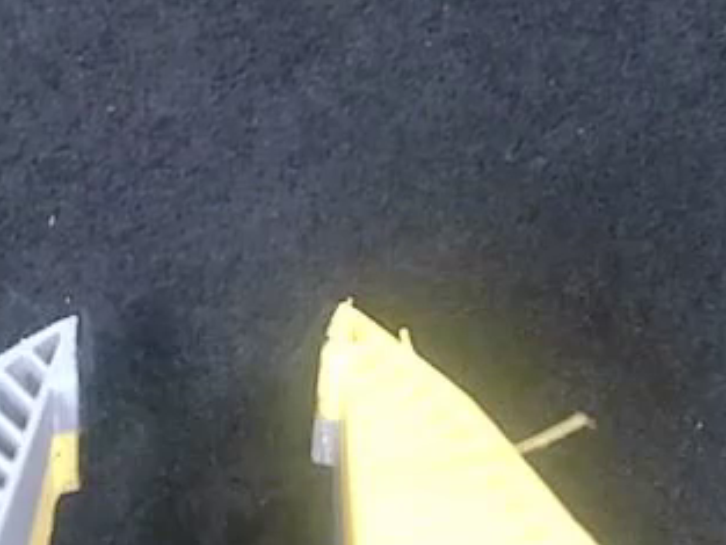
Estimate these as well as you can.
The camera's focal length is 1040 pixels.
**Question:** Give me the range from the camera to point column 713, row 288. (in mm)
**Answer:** 168 millimeters

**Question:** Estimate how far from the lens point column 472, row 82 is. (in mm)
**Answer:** 153 millimeters

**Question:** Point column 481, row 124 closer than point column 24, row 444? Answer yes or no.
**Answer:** no

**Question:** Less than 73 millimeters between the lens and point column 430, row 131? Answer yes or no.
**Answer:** no

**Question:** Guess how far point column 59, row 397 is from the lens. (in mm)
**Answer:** 114 millimeters

